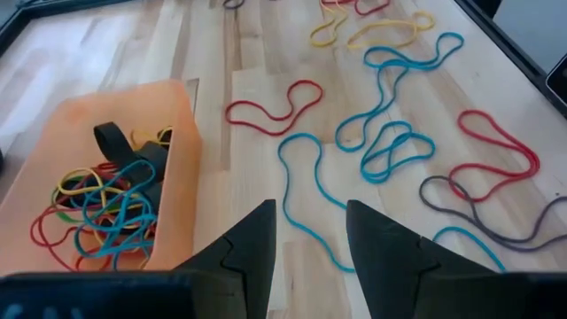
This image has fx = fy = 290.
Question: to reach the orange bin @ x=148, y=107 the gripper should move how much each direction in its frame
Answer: left 0.148 m / up 0.009 m / forward 0.188 m

